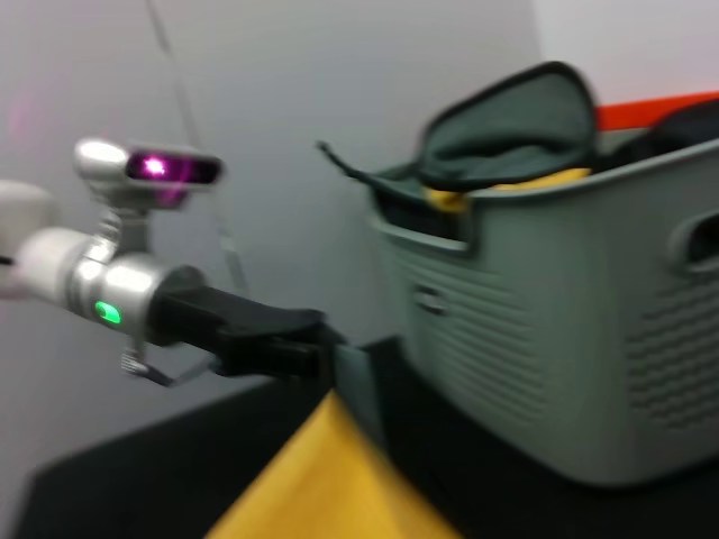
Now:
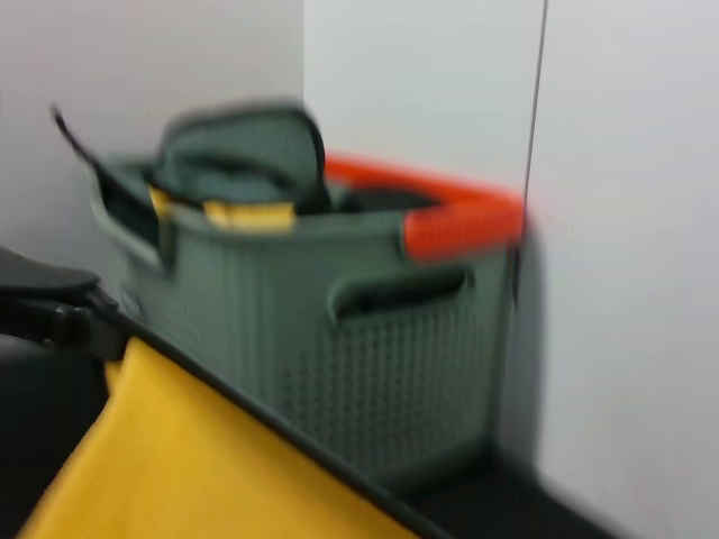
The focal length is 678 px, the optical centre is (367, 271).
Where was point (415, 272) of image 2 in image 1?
out of view
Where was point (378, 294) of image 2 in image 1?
out of view
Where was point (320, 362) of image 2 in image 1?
[673, 319]
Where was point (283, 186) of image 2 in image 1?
[559, 152]
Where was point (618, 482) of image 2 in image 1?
out of view
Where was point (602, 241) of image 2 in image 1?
out of view
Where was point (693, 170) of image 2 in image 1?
out of view
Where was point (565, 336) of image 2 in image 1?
out of view
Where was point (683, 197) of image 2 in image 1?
out of view
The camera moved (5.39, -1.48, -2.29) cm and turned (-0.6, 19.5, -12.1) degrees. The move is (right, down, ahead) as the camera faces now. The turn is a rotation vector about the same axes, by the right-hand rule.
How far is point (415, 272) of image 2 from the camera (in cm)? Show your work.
Same point in image 1: out of view, so can't triangulate
Estimated depth ≈ 43.8 cm
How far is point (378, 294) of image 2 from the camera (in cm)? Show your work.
Same point in image 1: out of view, so can't triangulate
Estimated depth ≈ 43.2 cm
